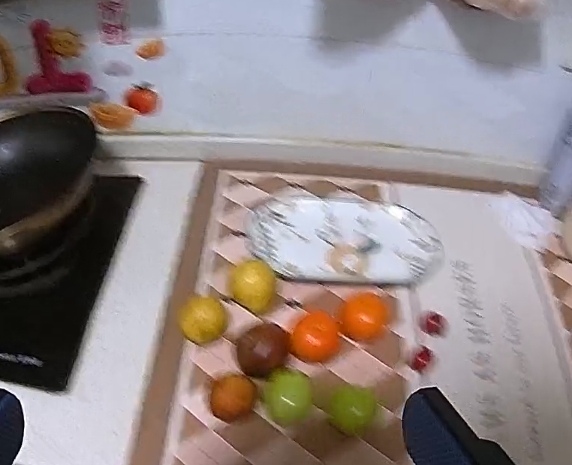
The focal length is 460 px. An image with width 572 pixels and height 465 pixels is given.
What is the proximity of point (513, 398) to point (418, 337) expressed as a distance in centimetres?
14.7

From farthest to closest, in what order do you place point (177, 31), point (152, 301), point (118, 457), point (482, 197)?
point (482, 197), point (177, 31), point (152, 301), point (118, 457)

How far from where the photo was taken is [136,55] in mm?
651

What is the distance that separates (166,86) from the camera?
2.266 ft

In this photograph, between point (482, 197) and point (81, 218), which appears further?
point (482, 197)

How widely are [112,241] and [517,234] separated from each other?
63.4 centimetres

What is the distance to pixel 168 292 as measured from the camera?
0.574m

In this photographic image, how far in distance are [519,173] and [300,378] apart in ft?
1.914

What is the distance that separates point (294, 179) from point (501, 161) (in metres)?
0.381

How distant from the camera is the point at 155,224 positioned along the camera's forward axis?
663 mm

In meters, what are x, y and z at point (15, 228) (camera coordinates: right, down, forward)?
(-0.301, -0.007, 0.453)

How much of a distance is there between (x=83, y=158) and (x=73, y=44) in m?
0.234

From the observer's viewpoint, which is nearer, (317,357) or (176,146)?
(317,357)

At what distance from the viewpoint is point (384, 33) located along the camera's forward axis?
2.045ft

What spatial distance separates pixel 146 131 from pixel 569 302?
0.738 m

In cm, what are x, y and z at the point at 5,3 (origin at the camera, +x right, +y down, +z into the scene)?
(-42.5, -37.5, 56.4)

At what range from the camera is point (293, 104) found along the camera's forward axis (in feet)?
2.346

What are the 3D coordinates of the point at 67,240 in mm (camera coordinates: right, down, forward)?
(-288, 8, 562)

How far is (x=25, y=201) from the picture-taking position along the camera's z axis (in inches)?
23.95

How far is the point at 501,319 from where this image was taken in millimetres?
571

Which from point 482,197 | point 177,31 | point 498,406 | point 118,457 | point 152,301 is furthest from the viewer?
point 482,197

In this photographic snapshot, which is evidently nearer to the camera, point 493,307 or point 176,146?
point 493,307

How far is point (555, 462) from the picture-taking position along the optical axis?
42.3 centimetres
